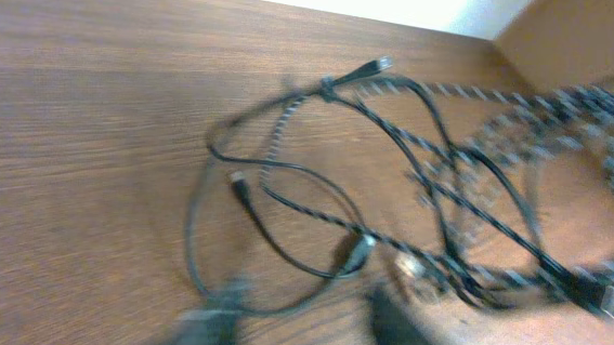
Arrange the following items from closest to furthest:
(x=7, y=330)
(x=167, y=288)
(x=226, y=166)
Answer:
(x=7, y=330) < (x=167, y=288) < (x=226, y=166)

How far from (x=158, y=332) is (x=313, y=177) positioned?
18.2 centimetres

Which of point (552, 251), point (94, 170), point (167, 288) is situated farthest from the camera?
point (552, 251)

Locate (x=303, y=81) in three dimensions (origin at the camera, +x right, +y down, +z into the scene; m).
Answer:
(-0.004, -0.107, 0.416)

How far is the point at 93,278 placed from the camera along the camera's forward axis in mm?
208

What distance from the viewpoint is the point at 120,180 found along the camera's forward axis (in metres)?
0.250

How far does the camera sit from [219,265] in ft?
0.808

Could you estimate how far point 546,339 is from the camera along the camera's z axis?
35.0 centimetres

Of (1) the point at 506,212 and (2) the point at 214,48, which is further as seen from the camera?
(1) the point at 506,212

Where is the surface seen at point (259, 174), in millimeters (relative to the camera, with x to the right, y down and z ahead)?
(-41, 2, 308)

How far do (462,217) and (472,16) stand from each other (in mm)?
545

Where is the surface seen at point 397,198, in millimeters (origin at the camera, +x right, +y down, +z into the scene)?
(96, 28, 371)

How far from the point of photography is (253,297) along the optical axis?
24.4 centimetres

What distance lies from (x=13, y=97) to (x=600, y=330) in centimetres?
61.4

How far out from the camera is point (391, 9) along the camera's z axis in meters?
0.622

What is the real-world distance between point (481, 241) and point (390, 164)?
13.4 centimetres

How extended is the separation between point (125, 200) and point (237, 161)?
9.5cm

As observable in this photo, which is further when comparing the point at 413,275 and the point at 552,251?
the point at 552,251

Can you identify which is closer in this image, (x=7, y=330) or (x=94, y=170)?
(x=7, y=330)

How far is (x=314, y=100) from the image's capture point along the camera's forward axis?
1.330ft

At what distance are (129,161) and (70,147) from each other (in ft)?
0.125

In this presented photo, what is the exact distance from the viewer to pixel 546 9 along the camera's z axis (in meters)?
0.774

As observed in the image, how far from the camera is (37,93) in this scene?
25.9 centimetres
